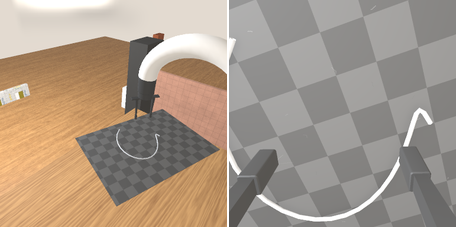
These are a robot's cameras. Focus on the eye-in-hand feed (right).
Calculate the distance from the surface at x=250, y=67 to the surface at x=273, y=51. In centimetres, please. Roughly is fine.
About 3 centimetres.
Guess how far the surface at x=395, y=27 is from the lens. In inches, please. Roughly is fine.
About 7 inches.
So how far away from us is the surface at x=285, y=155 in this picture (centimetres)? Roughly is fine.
Estimated at 24 centimetres.
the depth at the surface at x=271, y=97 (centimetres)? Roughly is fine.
It's 21 centimetres away.
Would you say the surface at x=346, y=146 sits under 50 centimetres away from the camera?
yes
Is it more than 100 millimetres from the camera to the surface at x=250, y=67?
yes
